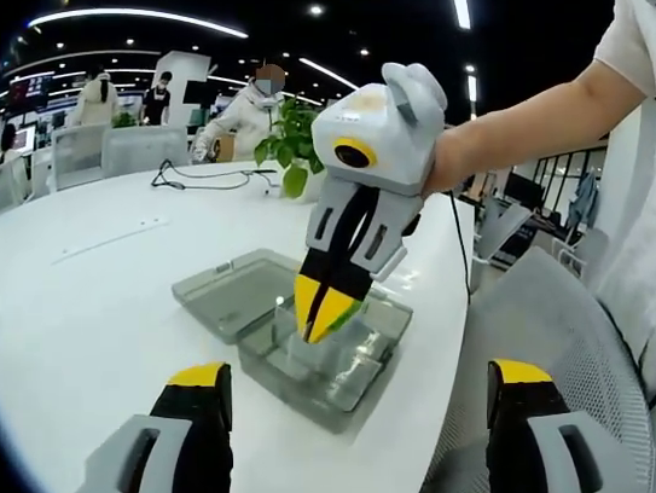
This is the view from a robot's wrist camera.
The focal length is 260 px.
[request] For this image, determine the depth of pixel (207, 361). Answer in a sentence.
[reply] I'd say 21.0 cm.
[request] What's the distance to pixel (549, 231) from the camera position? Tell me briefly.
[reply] 206.3 cm, roughly.
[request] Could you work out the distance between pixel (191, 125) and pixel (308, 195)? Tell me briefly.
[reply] Looks like 329.8 cm.
